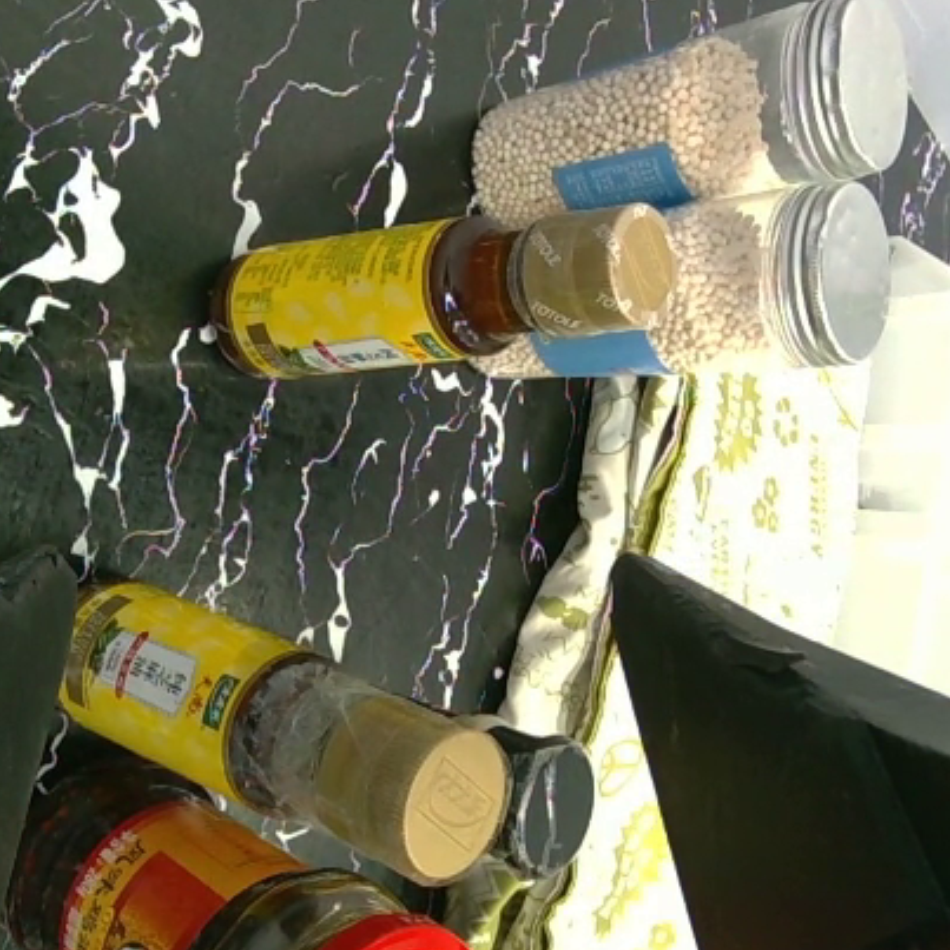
The red-capped jar near [149, 904] is on the left or the right of the end effector?
left
How far should you strafe to line up with the crowded white-lidded jar near [783, 100]?
right 134 millimeters
